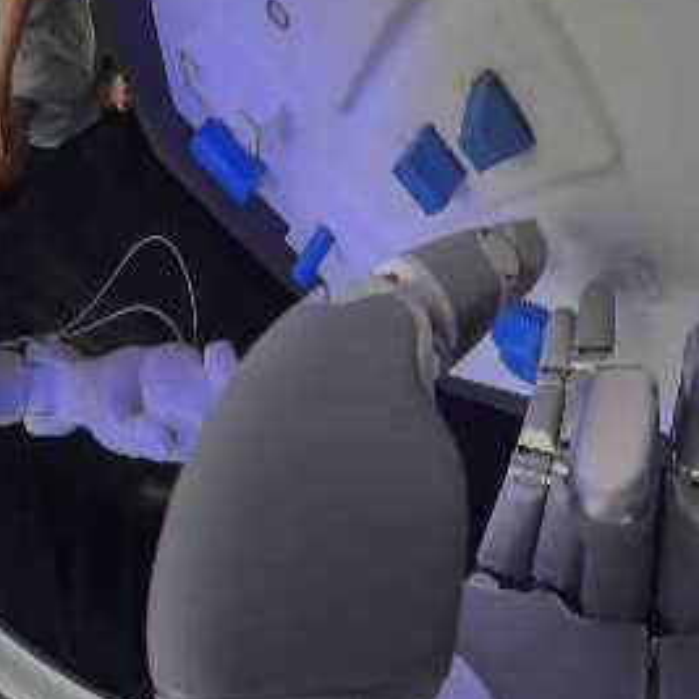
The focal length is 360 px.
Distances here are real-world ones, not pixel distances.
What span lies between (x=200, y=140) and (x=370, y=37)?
0.219 m

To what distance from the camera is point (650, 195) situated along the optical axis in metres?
0.077

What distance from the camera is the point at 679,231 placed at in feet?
0.248

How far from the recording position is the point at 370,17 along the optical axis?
102 mm

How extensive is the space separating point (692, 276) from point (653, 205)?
0.028 m

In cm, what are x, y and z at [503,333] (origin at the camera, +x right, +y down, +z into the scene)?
(8.4, -0.8, 18.3)

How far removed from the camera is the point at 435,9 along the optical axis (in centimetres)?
8.7

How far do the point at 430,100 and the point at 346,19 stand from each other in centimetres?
3.9

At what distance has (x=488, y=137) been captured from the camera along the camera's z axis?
88 mm

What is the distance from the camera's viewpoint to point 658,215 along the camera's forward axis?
79mm

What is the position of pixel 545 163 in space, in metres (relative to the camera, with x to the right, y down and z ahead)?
(0.058, -0.048, 0.095)

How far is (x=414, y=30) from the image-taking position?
0.323 ft

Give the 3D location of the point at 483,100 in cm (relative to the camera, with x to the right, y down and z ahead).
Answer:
(3.4, -5.7, 8.7)

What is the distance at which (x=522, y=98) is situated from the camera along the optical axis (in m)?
0.084

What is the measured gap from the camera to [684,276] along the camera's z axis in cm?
8.4

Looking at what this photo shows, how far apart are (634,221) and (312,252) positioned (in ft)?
0.712

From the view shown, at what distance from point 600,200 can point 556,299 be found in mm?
66

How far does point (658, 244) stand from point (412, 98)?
9.7 centimetres
